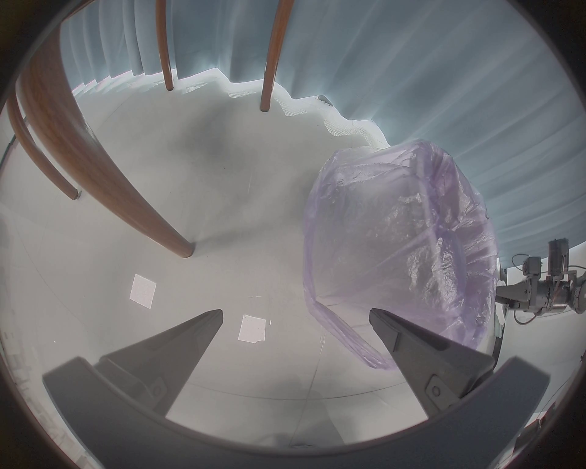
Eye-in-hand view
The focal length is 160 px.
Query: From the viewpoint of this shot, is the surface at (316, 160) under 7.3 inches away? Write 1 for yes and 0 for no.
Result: 0
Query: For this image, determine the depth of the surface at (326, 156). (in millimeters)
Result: 398 millimeters
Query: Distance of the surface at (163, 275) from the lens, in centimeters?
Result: 22.5 centimeters
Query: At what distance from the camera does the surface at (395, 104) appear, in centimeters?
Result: 36.9 centimeters
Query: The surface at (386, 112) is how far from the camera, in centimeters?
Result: 41.0 centimeters
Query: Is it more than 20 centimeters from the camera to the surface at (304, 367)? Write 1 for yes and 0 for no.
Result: 1
